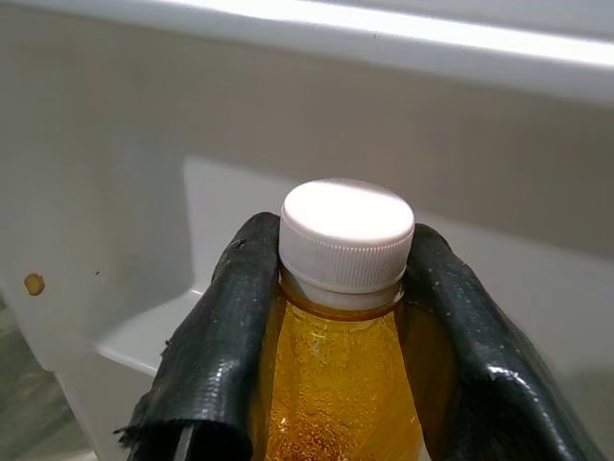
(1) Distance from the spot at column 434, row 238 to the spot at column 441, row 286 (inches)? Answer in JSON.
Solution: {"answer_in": 0.7}
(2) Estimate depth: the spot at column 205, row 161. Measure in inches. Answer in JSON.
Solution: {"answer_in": 8.1}
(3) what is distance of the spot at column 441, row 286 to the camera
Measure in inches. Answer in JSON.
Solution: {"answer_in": 2.6}
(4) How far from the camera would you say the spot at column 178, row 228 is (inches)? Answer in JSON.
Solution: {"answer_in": 9.3}
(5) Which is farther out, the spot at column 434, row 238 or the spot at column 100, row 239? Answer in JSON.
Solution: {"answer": "spot at column 100, row 239"}
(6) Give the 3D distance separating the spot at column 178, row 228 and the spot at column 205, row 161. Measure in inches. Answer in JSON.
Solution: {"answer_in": 2.1}
